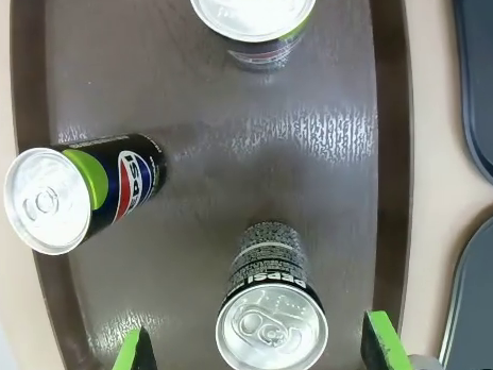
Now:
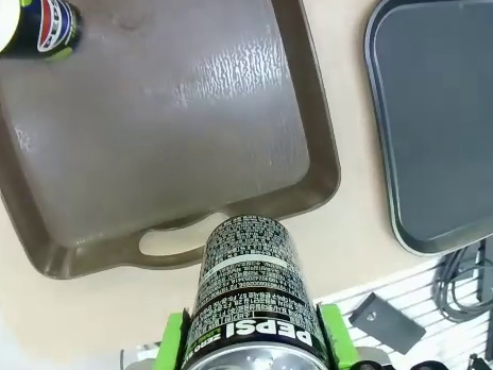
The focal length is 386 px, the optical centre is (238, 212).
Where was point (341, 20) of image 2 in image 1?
[445, 230]
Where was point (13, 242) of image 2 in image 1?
[51, 343]
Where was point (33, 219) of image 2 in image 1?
[76, 336]
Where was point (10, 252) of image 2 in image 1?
[46, 349]
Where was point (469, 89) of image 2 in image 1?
out of view
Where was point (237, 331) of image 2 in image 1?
moved
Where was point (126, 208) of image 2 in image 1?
[173, 357]
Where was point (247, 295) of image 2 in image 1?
moved
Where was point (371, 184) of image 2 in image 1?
out of view
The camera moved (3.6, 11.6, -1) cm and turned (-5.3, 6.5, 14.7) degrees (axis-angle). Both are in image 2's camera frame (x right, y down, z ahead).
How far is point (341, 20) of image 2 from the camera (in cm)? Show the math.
Same point in image 1: (445, 230)
Lens distortion: too large to triangulate
Depth ≈ 29.5 cm
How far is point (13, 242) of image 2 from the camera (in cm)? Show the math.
Same point in image 1: (51, 343)
Lens distortion: too large to triangulate
Depth ≈ 33.5 cm
